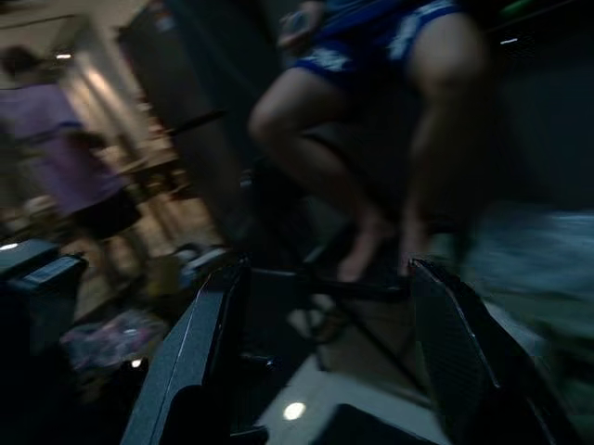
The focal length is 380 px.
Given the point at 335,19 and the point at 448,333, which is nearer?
the point at 448,333

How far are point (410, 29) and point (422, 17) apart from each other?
1.23 inches

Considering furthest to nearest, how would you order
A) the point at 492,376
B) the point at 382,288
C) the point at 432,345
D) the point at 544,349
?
the point at 382,288, the point at 544,349, the point at 432,345, the point at 492,376

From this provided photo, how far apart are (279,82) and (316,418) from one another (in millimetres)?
924

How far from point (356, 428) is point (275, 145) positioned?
76.5 cm

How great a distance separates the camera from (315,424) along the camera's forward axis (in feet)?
3.438

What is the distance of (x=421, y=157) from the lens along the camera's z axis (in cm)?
81.0

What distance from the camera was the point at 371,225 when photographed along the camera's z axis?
3.286ft

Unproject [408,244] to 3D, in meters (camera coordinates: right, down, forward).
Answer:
(0.268, 0.073, 0.915)

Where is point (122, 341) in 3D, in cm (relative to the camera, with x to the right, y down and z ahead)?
(-58.2, 42.1, 123.0)

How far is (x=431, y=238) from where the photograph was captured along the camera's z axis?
905 mm

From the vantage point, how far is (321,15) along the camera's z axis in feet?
3.363

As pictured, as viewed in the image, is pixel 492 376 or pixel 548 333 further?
pixel 548 333

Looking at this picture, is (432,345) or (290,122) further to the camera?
(290,122)

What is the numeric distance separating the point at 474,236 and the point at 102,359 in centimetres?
117.9

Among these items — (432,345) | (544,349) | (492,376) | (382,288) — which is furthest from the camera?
(382,288)

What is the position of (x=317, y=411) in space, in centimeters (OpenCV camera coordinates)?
(5.6, 57.2, 108.4)

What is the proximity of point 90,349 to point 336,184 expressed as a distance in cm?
98.1

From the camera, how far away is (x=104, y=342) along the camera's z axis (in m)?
1.260

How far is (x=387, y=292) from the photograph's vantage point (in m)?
0.866

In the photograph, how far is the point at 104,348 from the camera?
1243 millimetres

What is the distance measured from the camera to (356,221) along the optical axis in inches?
39.89
